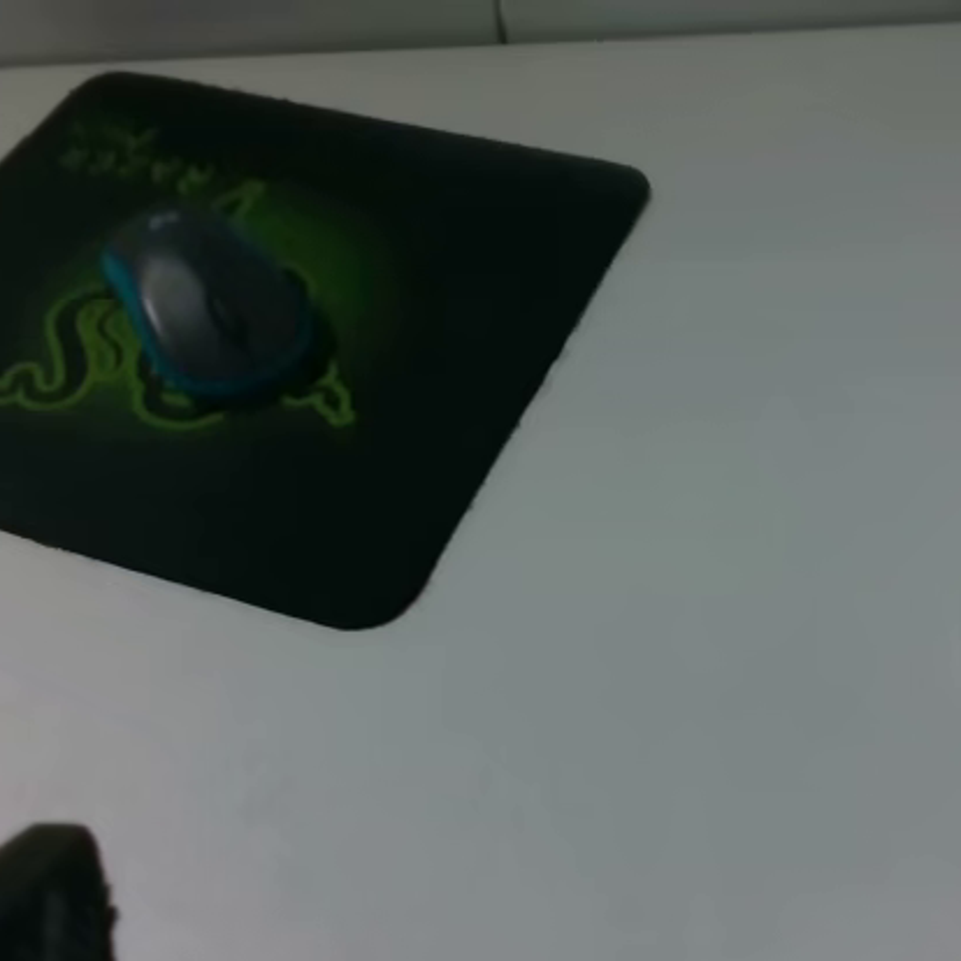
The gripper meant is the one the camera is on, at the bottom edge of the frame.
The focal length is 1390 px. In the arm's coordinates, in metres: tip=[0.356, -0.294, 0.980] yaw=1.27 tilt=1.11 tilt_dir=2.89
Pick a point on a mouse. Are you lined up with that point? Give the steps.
Mouse: pixel (210, 300)
Spot straight below the gripper: below the image
Gap right in the image: about -0.153 m
Gap up in the image: about 0.332 m
Image right, in the arm's axes = (cos(yaw), sin(yaw)) = (cos(1.27), sin(1.27)) = (0.296, 0.955)
Image up, in the arm's axes = (-sin(yaw), cos(yaw)) = (-0.955, 0.296)
Move = gap right * image right + gap up * image up = -0.153 * (0.296, 0.955) + 0.332 * (-0.955, 0.296) = (-0.362, -0.048) m
Goal = tip + move = (0.356, -0.294) + (-0.362, -0.048) = (-0.006, -0.342) m
Distance to move = sqrt((-0.362)^2 + (-0.048)^2) = 0.365 m
Lined up (within 0.02 m)? 0.365 >= 0.02, so no
